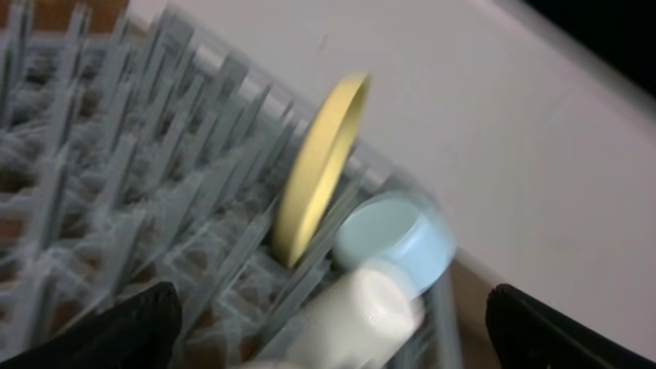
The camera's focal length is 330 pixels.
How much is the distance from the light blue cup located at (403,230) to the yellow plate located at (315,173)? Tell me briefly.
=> ~0.12m
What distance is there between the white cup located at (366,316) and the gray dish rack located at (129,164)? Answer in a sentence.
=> They're about 0.20m apart.
